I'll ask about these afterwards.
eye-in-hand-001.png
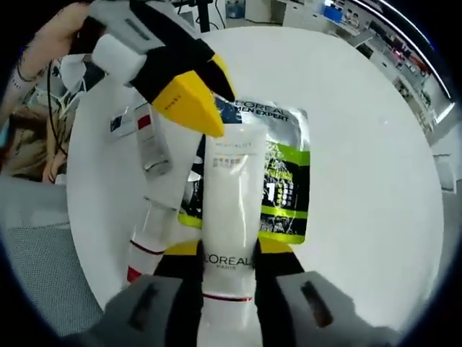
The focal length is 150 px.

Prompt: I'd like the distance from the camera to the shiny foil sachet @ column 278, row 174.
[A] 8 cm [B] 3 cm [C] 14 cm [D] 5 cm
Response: C

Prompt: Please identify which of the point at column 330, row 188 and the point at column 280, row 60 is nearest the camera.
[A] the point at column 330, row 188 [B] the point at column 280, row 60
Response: A

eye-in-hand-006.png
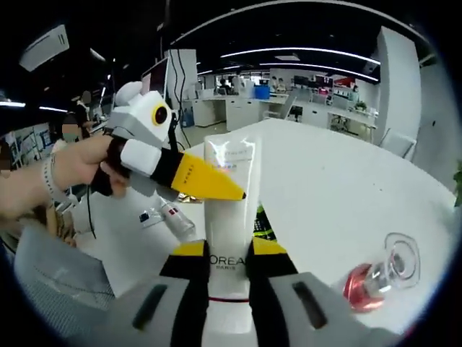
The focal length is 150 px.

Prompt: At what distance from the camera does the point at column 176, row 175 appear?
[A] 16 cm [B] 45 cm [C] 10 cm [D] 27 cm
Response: C

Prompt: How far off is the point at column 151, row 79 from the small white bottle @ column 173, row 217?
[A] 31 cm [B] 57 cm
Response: B

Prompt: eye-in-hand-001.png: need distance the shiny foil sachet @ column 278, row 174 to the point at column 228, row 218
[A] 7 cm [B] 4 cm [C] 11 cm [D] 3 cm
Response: A

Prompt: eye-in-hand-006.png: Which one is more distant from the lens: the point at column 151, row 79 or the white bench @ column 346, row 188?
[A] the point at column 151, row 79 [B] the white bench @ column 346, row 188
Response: A

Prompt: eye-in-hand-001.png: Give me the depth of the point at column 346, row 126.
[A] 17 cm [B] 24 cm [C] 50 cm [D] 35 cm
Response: A

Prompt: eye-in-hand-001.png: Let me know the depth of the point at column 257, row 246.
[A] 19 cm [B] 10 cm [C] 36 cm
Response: B

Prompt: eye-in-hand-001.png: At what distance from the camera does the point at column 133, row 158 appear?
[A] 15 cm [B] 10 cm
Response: A

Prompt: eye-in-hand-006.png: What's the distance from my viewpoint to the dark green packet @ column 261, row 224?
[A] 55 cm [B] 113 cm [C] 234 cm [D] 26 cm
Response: D

